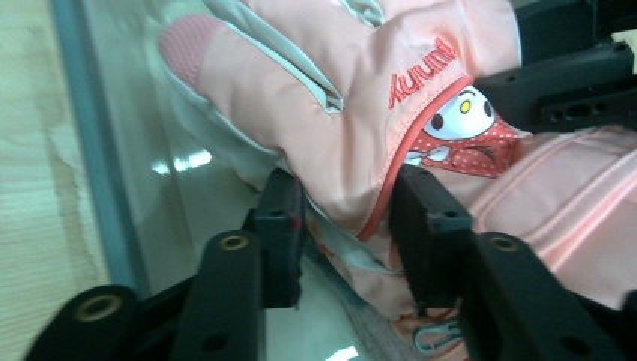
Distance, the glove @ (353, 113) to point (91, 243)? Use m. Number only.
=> 0.129
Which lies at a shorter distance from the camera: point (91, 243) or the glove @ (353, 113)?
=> glove @ (353, 113)
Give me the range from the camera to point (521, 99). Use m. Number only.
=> 0.094
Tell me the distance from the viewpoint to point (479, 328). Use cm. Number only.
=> 6.5
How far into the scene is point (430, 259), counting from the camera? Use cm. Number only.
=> 7.1
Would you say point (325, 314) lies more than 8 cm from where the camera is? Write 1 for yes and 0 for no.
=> 1
